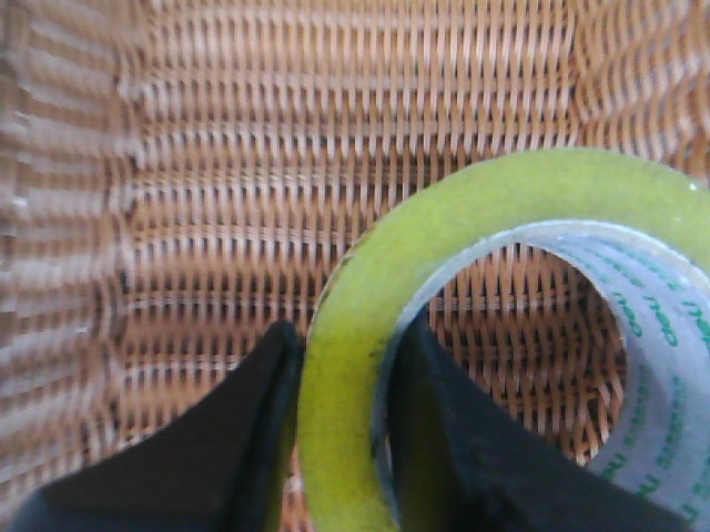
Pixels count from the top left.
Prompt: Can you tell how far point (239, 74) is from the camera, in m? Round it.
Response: 0.21 meters

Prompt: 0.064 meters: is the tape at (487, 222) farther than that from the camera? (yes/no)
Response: Yes

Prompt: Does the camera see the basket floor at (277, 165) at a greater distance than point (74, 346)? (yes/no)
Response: Yes

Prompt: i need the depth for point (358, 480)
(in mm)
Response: 107 millimeters

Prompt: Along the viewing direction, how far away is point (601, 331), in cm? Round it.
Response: 20 centimeters

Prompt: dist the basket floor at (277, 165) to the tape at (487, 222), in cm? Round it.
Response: 12 centimeters

